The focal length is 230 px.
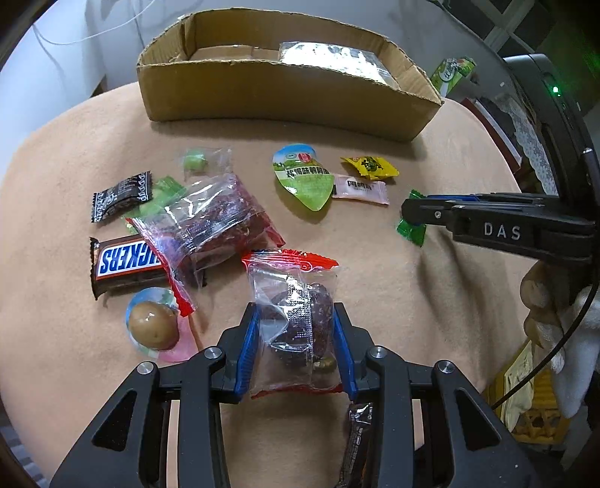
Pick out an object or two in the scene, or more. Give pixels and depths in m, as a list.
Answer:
- dark bar (356,432): 0.101 m
- larger dried-fruit packet (210,222): 0.102 m
- black candy (122,195): 0.117 m
- tan table (450,300): 0.153 m
- green candy (411,233): 0.162 m
- green jelly cup (306,180): 0.137 m

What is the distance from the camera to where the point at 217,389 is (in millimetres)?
61

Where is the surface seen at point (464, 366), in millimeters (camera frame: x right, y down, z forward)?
(143, 99, 138)

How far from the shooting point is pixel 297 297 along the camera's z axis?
4.09 inches

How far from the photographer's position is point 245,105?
147mm

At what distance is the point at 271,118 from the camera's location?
16.7 centimetres

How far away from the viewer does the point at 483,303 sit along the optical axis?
6.34 inches

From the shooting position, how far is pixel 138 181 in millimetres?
127

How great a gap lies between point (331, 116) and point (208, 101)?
0.10 meters

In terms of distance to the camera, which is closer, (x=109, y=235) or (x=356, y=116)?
(x=109, y=235)

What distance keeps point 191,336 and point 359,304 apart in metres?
0.10

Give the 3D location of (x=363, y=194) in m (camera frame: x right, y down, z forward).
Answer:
(0.050, -0.040, 0.161)

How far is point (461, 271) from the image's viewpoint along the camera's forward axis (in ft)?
0.54

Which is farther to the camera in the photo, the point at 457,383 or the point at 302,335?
the point at 302,335

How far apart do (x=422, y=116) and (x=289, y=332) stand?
0.20 m

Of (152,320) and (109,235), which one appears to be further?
(109,235)

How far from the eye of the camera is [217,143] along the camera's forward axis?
15.3 centimetres

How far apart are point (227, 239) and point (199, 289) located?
3.8 cm
